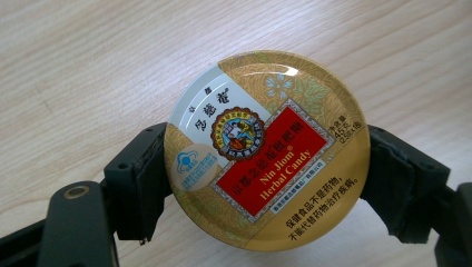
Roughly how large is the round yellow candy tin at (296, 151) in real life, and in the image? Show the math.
Actual size: about 6.2 cm
Endpoints: (165, 151), (369, 151)
Size in the image = 369 - 165 = 204 px
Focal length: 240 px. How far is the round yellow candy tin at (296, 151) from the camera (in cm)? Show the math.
Depth = focal length * actual size / size in the image = 240 * 6.2 / 204 = 7.3 cm
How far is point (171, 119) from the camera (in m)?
0.075
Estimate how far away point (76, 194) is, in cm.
6.5
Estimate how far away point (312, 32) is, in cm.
11.4
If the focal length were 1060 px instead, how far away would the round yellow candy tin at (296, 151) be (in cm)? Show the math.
Depth = focal length * actual size / size in the image = 1060 * 6.2 / 204 = 32.2 cm
